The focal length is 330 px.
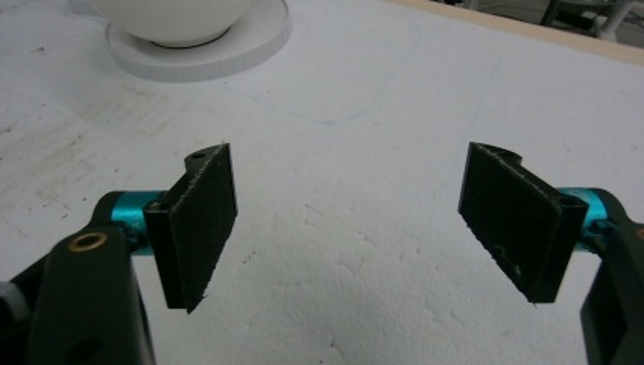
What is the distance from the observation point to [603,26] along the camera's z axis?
1433 mm

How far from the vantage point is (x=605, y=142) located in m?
0.221

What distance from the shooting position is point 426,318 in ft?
0.490

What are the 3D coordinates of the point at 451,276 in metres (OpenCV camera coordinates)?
(0.065, 0.046, 0.162)

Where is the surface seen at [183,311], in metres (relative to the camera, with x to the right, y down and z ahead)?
(-0.064, 0.060, 0.153)

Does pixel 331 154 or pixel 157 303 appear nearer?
pixel 157 303

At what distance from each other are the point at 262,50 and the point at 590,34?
5.957 ft

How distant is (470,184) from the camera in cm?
10.8

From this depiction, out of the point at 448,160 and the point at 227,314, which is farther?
the point at 448,160

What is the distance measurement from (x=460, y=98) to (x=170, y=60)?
0.230 m

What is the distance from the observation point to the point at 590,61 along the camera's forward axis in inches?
11.14

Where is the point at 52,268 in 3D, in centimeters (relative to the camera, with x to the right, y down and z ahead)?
(-5.1, 1.6, 6.2)

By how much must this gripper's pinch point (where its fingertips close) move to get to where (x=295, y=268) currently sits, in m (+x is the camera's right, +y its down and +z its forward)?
(-0.022, 0.034, 0.053)

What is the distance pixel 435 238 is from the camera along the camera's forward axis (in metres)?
0.176

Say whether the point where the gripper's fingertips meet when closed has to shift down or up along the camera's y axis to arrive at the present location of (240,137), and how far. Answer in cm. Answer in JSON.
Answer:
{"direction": "up", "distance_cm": 3.9}

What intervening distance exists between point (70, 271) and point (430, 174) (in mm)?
184

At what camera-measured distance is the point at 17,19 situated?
339 millimetres

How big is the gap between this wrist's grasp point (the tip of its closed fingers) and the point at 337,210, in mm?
75

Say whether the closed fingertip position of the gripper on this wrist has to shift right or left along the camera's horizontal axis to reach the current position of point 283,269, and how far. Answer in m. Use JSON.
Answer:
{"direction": "left", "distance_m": 0.028}

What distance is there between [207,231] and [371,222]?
109 mm

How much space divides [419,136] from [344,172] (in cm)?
6.2

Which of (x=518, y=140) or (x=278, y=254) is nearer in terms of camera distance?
(x=278, y=254)

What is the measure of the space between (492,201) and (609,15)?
191.3cm

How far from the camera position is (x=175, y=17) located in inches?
9.21

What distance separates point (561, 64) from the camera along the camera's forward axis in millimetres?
281

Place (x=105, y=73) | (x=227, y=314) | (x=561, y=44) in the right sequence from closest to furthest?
(x=227, y=314), (x=105, y=73), (x=561, y=44)

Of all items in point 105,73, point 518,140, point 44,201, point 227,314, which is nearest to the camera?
point 227,314
